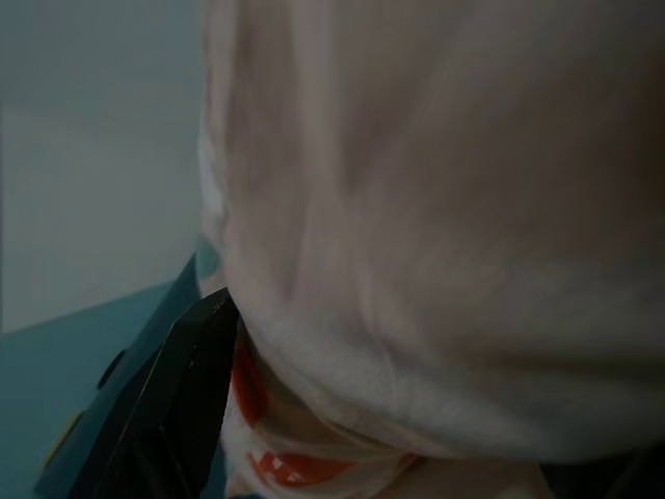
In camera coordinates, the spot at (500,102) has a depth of seventy-two millimetres.
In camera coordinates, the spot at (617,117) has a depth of sixty-two millimetres.
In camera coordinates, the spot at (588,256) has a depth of sixty-four millimetres.
